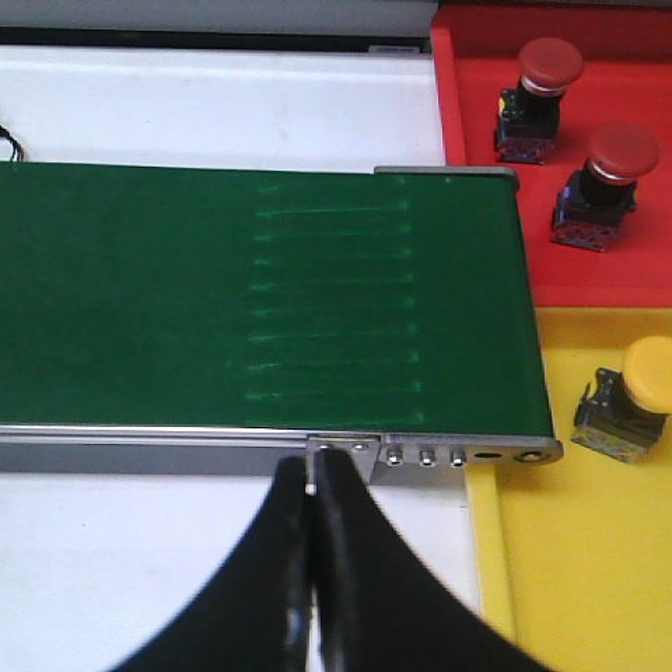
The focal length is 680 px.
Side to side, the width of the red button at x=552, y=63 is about 4 centimeters.
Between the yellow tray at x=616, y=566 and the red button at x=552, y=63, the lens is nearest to the yellow tray.
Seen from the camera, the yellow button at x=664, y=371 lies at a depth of 30 centimeters.
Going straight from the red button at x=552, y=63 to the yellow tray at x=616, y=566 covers 28 centimeters.
